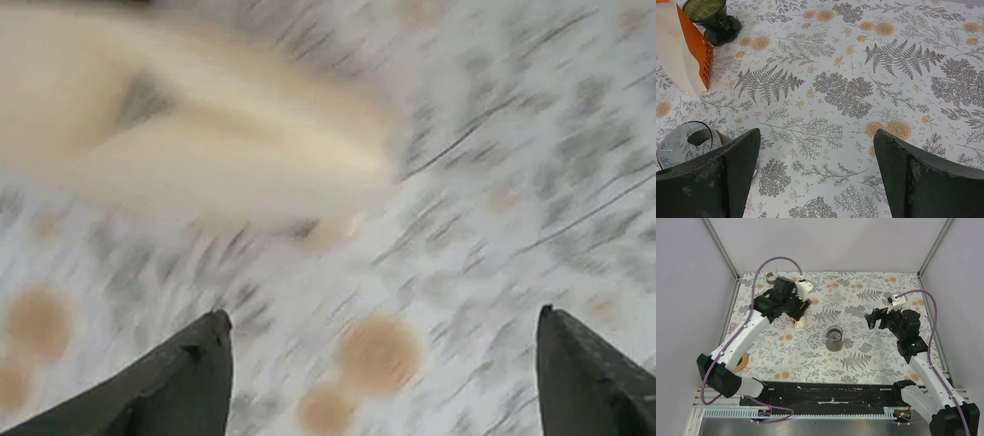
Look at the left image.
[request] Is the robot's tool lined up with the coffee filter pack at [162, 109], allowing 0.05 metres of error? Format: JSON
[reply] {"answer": false}
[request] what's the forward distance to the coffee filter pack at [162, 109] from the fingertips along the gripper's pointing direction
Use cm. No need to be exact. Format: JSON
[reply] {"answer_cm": 13}
